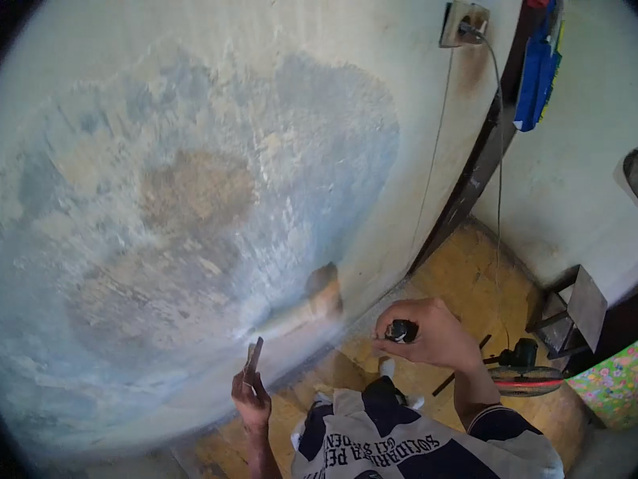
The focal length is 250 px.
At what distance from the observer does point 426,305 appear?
0.816ft

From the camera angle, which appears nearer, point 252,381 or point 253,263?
point 253,263

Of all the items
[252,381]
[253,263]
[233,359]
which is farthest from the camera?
[233,359]

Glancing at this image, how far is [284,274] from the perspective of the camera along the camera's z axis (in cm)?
41.8

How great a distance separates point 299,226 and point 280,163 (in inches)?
4.76

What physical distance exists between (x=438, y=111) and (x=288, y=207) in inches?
12.73

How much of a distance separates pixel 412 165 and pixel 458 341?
0.345 m

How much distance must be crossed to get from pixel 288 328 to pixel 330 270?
238 millimetres

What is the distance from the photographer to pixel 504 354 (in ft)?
2.908

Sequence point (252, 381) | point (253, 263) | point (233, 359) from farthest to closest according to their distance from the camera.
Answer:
1. point (233, 359)
2. point (252, 381)
3. point (253, 263)

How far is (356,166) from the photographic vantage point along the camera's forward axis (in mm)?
333

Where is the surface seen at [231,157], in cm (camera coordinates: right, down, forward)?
(-7.8, -7.2, 19.9)

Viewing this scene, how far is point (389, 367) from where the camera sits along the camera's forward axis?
132.2cm

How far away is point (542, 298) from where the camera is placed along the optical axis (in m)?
1.281

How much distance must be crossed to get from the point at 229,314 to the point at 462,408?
0.457 m

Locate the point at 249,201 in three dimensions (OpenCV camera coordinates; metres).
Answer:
(-0.074, -0.040, 0.251)

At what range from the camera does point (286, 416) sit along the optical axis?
4.120 feet

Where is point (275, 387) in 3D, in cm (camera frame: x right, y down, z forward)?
(-28.0, 91.1, 130.0)

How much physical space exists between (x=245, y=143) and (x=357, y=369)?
4.937ft

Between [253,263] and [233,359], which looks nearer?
[253,263]

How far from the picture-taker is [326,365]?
1377 millimetres

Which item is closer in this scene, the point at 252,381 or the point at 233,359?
the point at 252,381

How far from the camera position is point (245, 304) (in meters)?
0.399
